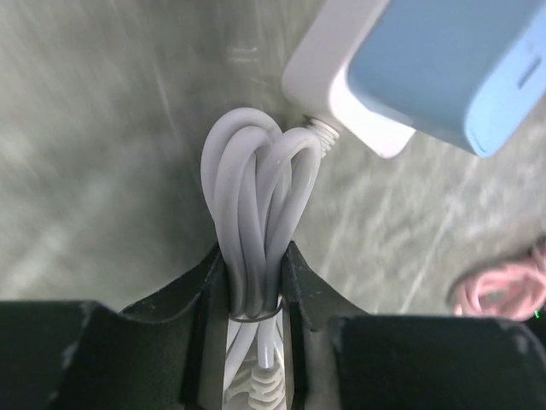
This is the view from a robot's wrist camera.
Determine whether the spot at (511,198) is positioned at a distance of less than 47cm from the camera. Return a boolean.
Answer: true
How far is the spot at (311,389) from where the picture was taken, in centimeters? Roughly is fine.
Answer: The spot at (311,389) sits about 6cm away.
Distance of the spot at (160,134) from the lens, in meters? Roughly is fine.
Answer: It's about 0.12m away.
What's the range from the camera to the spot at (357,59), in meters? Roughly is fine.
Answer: 0.09m.
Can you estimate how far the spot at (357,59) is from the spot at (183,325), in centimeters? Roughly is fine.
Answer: That's roughly 8cm.
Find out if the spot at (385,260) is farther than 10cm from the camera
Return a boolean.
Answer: true
